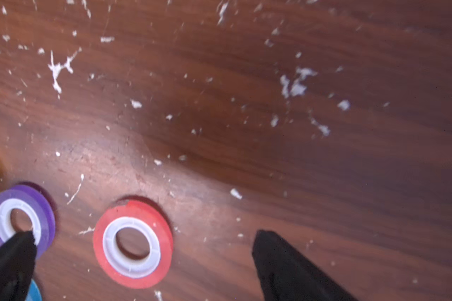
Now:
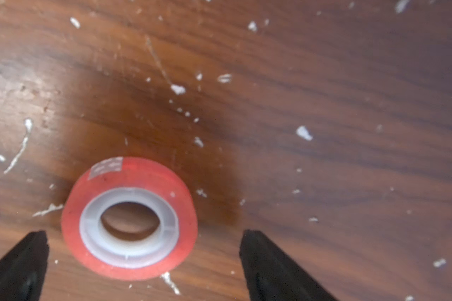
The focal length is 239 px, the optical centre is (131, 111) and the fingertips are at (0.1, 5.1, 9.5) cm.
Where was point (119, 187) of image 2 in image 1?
[124, 217]
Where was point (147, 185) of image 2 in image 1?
[140, 216]
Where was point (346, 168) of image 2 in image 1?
[272, 221]
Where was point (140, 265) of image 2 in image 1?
[137, 276]
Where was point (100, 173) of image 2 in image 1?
[115, 207]
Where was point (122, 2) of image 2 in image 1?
[129, 119]
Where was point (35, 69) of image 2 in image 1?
[88, 148]
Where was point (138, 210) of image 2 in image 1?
[139, 237]
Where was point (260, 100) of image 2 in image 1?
[205, 171]
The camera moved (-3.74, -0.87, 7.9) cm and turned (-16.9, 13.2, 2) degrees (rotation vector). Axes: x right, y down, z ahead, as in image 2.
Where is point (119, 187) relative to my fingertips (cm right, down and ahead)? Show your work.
In image 1: (124, 217)
Lens distortion: small
Without the rotation = (124, 217) rotated by (16.9, -13.2, -2) degrees = (72, 143)
Disparity in x = 72 - 119 = -47 px
Pixels from centre = 72 - 131 = -59 px
Depth = (focal length · move right - pixels from centre · move ahead) / disparity = (239 · (-3.74) - (-59) · 7.9) / (-47) = (-893.86 - (-466.1)) / (-47) = -427.76 / (-47) = 9.1 cm
Right of the camera ≈ -0.5 cm
Down from the camera ≈ 2.7 cm
From the fingertips = (right, down, depth) - fingertips = (-0.5, 2.7, 9.1) - (0.1, 5.1, 9.5) = (-0.6, -2.4, -0.4) cm
Between the fingers? no
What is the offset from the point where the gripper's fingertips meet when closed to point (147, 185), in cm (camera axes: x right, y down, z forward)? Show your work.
In image 1: (140, 216)
Lens distortion: small
Without the rotation = (140, 216) rotated by (16.9, -13.2, -2) degrees = (88, 141)
Disparity in x = 88 - 147 = -59 px
Pixels from centre = 88 - 131 = -43 px
Depth = (focal length · move right - pixels from centre · move ahead) / disparity = (239 · (-3.74) - (-43) · 7.9) / (-59) = (-893.86 - (-339.7)) / (-59) = -554.16 / (-59) = 9.4 cm
Right of the camera ≈ 0.6 cm
Down from the camera ≈ 2.7 cm
From the fingertips = (right, down, depth) - fingertips = (0.6, 2.7, 9.4) - (0.1, 5.1, 9.5) = (0.5, -2.4, -0.1) cm
Between the fingers? no
